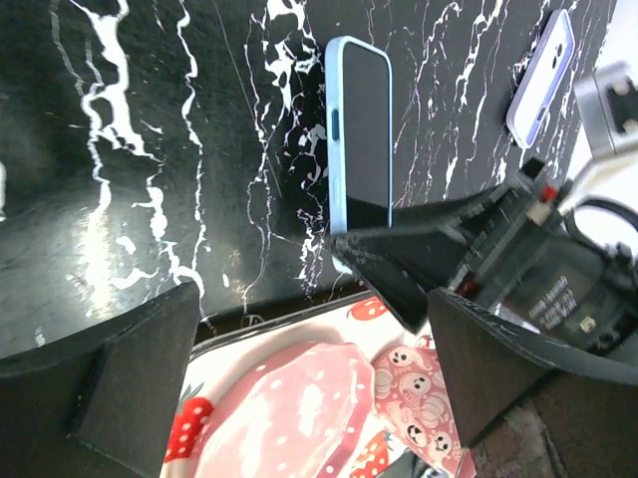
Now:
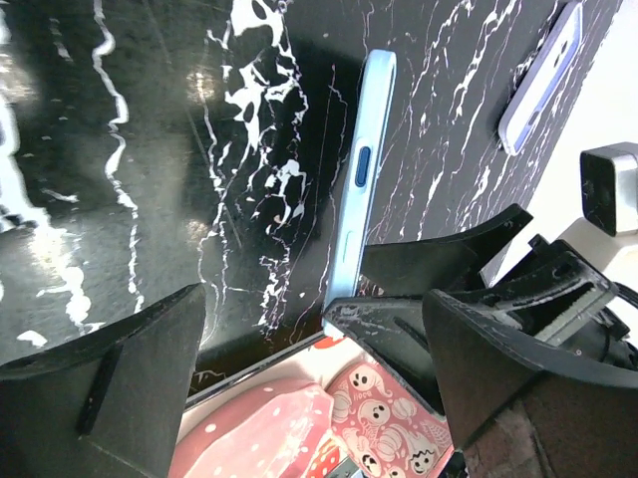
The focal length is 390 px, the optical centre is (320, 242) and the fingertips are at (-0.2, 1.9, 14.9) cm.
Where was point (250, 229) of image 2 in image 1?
[288, 181]
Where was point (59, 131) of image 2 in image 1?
[153, 78]
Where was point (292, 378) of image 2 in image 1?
[333, 344]
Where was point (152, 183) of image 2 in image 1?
[212, 127]
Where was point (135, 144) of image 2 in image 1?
[201, 94]
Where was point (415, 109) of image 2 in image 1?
[421, 93]
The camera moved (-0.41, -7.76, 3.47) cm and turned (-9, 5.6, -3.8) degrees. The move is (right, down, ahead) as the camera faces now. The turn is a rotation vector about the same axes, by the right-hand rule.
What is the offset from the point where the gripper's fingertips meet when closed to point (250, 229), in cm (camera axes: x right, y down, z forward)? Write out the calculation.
In image 1: (288, 181)
Lens distortion: small
Without the rotation = (288, 181) rotated by (9, -5.6, 3.8) degrees = (254, 111)
Parallax in y = 111 - 229 = -118 px
Pixels from centre = 111 - 242 = -131 px
Depth = (focal length * move down - pixels from centre * move ahead) / parallax = (390 * (-7.76) - (-131) * 3.47) / (-118) = (-3026.4 - (-454.57)) / (-118) = -2571.83 / (-118) = 21.8 cm
Right of the camera = (x - centre x) * depth / focal length = (250 - 320) * 21.8 / 390 = -3.9 cm
Down from the camera = (y - centre y) * depth / focal length = (229 - 242) * 21.8 / 390 = -0.7 cm
From the fingertips = (right, down, depth) - fingertips = (-3.9, -0.7, 21.8) - (-0.2, 1.9, 14.9) = (-3.7, -2.6, 6.9) cm
Between the fingers? no
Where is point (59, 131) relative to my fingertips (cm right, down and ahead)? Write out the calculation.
In image 1: (153, 78)
Lens distortion: small
Without the rotation = (153, 78) rotated by (9, -5.6, 3.8) degrees = (103, -25)
Parallax in y = -25 - 131 = -156 px
Pixels from centre = -25 - 242 = -267 px
Depth = (focal length * move down - pixels from centre * move ahead) / parallax = (390 * (-7.76) - (-267) * 3.47) / (-156) = (-3026.4 - (-926.49)) / (-156) = -2099.91 / (-156) = 13.5 cm
Right of the camera ~ -9.2 cm
Down from the camera ~ -3.9 cm
From the fingertips = (right, down, depth) - fingertips = (-9.2, -3.9, 13.5) - (-0.2, 1.9, 14.9) = (-9.0, -5.8, -1.4) cm
Between the fingers? no
